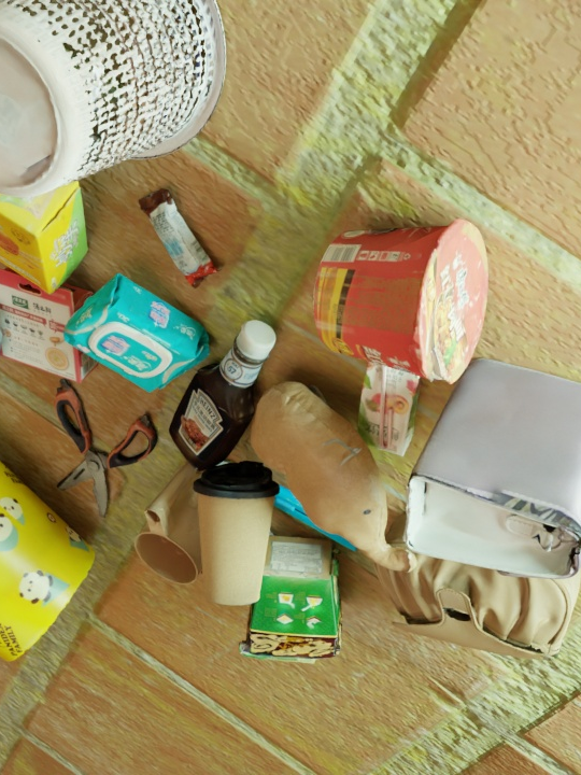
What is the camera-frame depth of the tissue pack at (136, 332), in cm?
103.1
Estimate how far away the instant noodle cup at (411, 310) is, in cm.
84.1
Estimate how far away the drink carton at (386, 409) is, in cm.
95.1
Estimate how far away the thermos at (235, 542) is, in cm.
105.6
